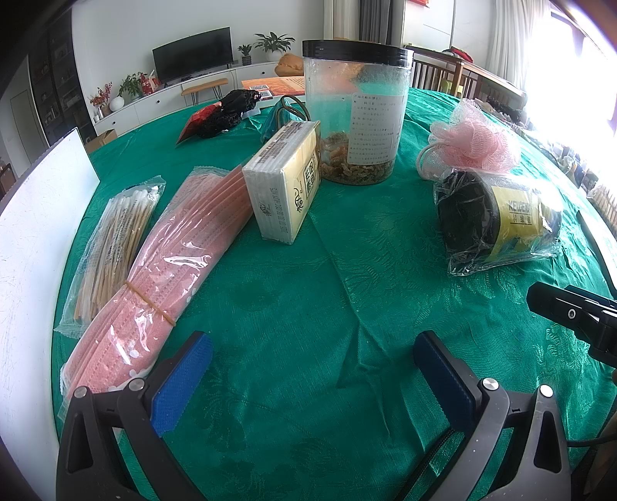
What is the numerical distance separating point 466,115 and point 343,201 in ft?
0.422

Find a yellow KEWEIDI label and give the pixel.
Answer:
(518, 221)

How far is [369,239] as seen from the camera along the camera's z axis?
0.149 m

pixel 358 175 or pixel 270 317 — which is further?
pixel 358 175

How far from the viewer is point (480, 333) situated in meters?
0.108

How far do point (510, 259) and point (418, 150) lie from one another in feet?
0.556

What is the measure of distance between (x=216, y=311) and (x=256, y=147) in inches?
7.43

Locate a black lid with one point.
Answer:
(357, 52)

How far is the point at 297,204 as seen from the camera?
0.135 meters

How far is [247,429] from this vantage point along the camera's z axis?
0.085 m

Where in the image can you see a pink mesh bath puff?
(474,143)

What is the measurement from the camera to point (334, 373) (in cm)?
10.2

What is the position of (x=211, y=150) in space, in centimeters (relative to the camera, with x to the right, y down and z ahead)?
(-11.5, -13.1, 23.4)

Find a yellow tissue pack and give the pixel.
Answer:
[287, 185]

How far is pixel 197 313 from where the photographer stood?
4.69 inches

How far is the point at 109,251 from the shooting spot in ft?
0.419

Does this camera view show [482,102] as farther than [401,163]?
Yes

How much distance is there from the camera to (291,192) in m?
0.121

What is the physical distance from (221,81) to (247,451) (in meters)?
2.667

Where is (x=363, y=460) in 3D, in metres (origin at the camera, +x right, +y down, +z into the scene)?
(0.023, 0.086, 0.076)

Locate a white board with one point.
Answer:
(31, 251)
